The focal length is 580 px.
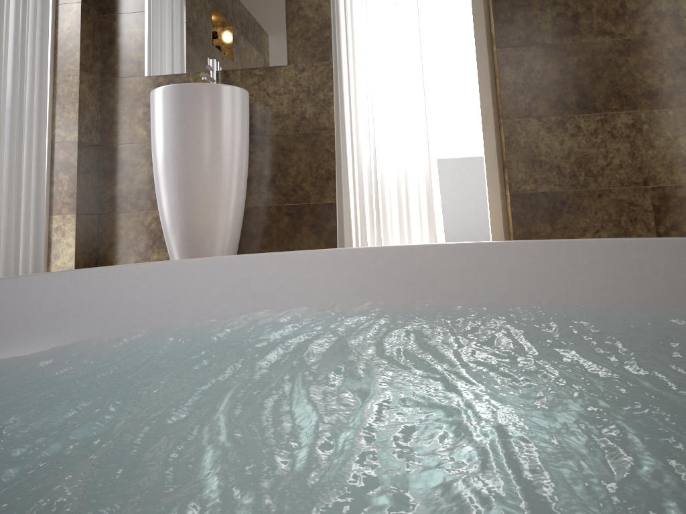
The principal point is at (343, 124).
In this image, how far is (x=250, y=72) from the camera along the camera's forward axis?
9.83 feet

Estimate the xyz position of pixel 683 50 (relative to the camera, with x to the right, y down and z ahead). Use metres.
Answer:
(1.62, -0.35, 2.75)

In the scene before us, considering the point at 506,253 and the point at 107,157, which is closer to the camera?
the point at 506,253

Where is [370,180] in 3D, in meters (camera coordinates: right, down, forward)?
(0.13, 0.27, 2.79)

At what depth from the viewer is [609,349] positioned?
0.87m

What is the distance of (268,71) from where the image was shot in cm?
299

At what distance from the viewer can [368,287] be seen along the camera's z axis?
1379 mm

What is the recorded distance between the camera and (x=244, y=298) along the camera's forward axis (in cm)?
129

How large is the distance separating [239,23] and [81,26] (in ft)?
2.60

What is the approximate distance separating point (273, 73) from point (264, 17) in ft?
1.00

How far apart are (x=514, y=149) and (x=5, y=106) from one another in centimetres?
222

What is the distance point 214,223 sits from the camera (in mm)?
2537

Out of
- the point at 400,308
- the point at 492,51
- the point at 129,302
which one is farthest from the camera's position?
the point at 492,51

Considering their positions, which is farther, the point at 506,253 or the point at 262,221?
the point at 262,221

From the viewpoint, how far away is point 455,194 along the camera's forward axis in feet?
17.4

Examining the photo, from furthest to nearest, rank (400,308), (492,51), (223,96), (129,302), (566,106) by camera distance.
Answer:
(492,51) > (566,106) > (223,96) > (400,308) > (129,302)

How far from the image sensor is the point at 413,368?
783 mm

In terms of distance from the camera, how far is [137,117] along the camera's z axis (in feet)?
9.97

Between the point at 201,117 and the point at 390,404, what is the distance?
2.05 m

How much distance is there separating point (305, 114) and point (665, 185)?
5.67 ft

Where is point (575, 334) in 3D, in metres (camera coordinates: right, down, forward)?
(0.38, 0.35, 0.95)

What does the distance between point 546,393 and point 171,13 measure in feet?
9.31

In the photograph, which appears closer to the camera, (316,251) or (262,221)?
(316,251)
